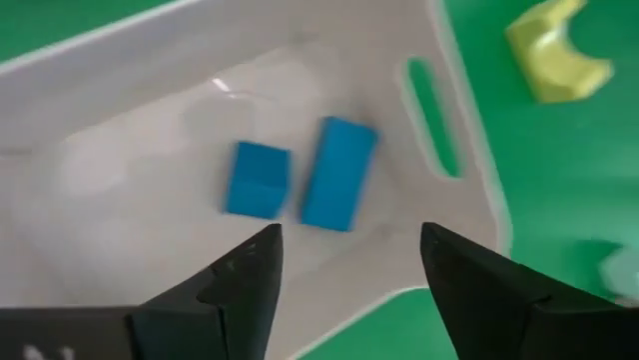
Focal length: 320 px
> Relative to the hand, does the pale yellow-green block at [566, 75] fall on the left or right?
right
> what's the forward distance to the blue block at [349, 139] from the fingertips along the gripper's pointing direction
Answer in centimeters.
around 7.6 centimeters
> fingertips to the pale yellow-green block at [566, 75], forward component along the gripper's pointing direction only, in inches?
around 5.1 inches
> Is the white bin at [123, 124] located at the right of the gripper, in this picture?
no
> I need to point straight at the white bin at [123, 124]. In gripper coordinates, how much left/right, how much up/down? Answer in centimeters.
10.5 centimeters to the left and 2.9 centimeters up
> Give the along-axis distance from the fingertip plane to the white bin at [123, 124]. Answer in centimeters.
around 5.6 centimeters
